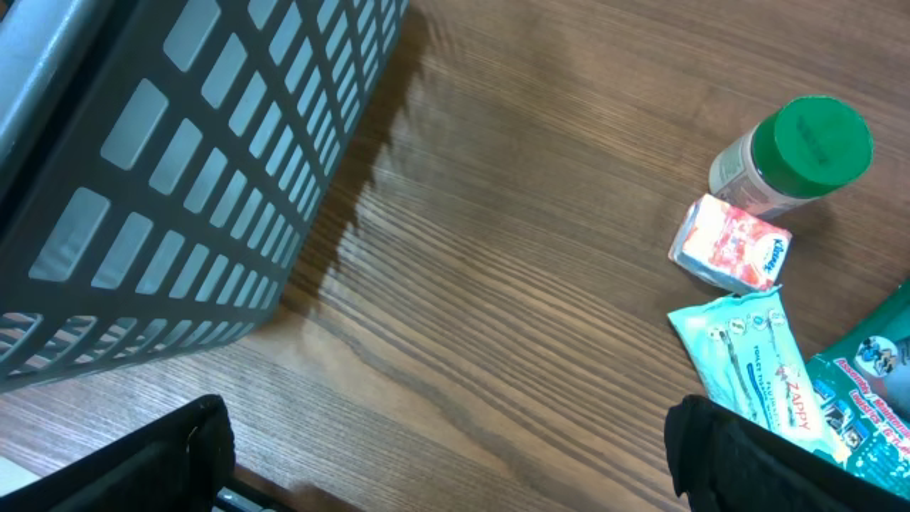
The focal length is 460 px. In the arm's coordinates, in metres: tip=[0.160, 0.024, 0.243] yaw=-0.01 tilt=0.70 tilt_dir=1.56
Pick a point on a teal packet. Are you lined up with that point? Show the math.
Teal packet: pixel (860, 370)
Going straight down, the gripper lands at: (451, 384)
Error right in the picture ≈ 0.300 m
Error up in the picture ≈ 0.014 m
Picture right, in the arm's axes = (cos(yaw), sin(yaw)) = (cos(-0.01), sin(-0.01)) = (1.000, -0.010)
Picture up, in the arm's axes = (-sin(yaw), cos(yaw)) = (0.010, 1.000)
Move = error right × picture right + error up × picture up = 0.300 × (1.000, -0.010) + 0.014 × (0.010, 1.000) = (0.300, 0.011) m
Goal = tip + move = (0.160, 0.024) + (0.300, 0.011) = (0.460, 0.035) m
Distance to move = √(0.300² + 0.011²) = 0.300 m
Lined up (within 0.02 m)? 0.300 ≥ 0.02, so no
